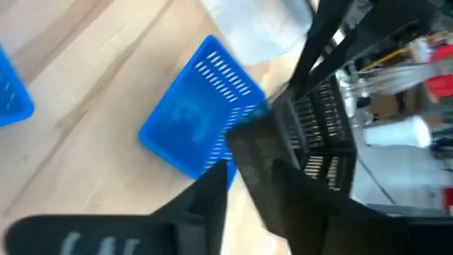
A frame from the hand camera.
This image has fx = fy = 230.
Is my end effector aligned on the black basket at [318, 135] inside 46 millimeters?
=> No.
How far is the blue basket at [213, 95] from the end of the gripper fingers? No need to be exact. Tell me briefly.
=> 227 millimeters, roughly.
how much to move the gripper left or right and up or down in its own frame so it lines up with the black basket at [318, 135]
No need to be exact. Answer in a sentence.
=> Go 80 millimeters right and 31 millimeters down.
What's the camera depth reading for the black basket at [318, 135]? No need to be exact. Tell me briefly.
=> Somewhere near 228 millimeters.
